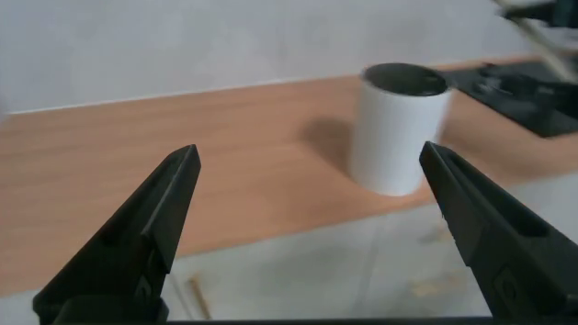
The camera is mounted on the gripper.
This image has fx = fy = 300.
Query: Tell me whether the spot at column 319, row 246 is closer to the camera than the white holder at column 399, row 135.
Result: Nope.
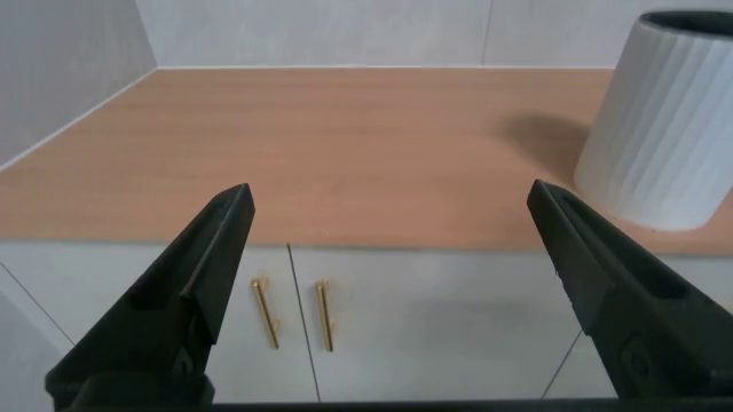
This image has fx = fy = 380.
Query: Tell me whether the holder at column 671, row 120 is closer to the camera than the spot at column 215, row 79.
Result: Yep.
